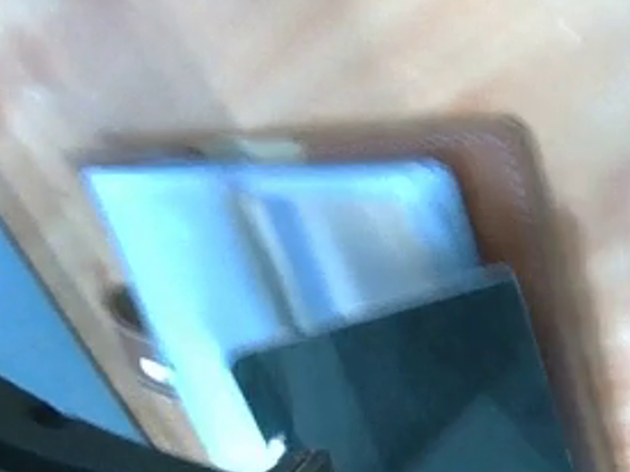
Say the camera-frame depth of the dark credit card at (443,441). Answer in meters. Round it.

0.19 m

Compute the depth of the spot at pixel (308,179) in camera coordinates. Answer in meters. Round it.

0.21 m

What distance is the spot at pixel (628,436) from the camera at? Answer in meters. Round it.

0.19 m

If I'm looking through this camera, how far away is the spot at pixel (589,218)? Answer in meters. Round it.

0.17 m

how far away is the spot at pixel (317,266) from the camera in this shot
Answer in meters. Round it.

0.22 m

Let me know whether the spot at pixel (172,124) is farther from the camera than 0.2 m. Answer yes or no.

yes

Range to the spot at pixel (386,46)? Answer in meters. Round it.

0.19 m

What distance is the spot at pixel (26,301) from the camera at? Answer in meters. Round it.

0.37 m

